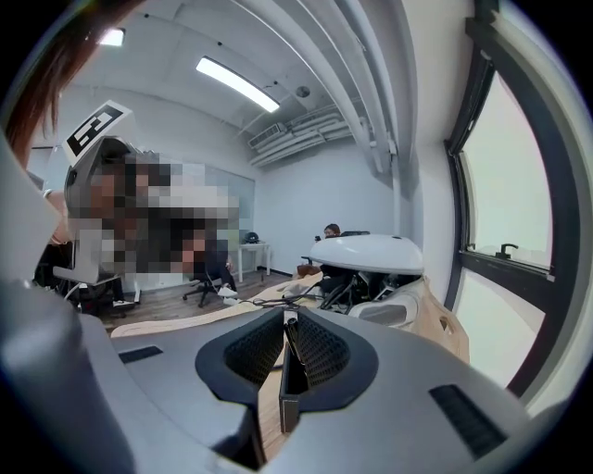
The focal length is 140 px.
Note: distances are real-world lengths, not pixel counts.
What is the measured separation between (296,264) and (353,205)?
5.254 feet

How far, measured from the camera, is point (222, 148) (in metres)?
2.505

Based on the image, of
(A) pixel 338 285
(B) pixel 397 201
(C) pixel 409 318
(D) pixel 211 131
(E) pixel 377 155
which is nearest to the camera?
(C) pixel 409 318

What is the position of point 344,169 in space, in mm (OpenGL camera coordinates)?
(845, 1190, -2228)

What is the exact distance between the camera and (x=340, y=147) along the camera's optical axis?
2.228 m

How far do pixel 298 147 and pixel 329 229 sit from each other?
5.831 ft

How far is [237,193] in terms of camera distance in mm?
3005

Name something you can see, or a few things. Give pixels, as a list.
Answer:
- thin dark marker (293, 331)
- holder (288, 408)

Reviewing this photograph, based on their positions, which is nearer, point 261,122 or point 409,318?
point 409,318

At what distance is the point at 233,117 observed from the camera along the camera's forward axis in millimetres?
2164

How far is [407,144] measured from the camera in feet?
3.620

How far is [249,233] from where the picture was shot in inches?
117.66

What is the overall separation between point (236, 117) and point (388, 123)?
2.764 meters

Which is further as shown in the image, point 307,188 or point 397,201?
point 307,188

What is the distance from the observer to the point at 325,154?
7.909 feet

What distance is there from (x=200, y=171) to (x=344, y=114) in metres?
2.678

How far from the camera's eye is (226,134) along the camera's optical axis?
248.7 centimetres

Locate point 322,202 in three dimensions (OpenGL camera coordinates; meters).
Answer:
(0.497, 0.654, -2.493)
